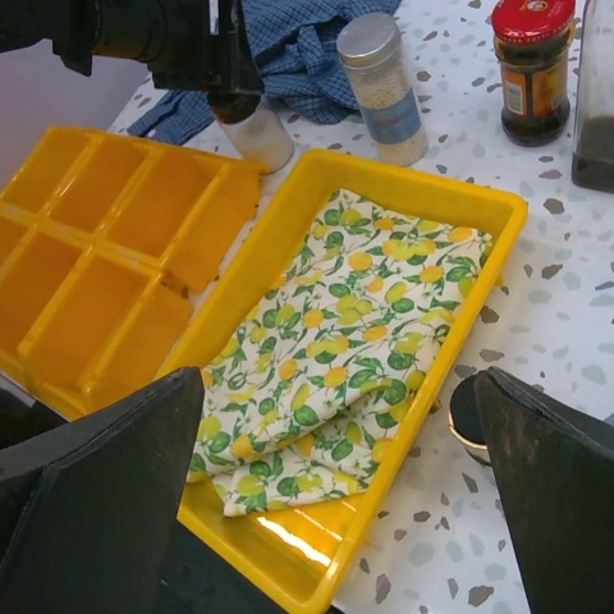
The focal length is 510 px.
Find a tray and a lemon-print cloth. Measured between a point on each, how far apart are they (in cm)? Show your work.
Tray: pixel (296, 553), depth ≈ 42.0 cm
Lemon-print cloth: pixel (312, 383), depth ≈ 42.1 cm
Offset in the image plane ≈ 14.4 cm
Depth offset = 42.1 - 42.0 = 0.1 cm
Total distance = √(offset in the image plane² + depth offset²) = √(14.4² + 0.1²) = 14.4 cm
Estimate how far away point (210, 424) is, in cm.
45.2
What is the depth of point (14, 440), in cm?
53.3
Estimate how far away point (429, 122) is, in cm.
57.7
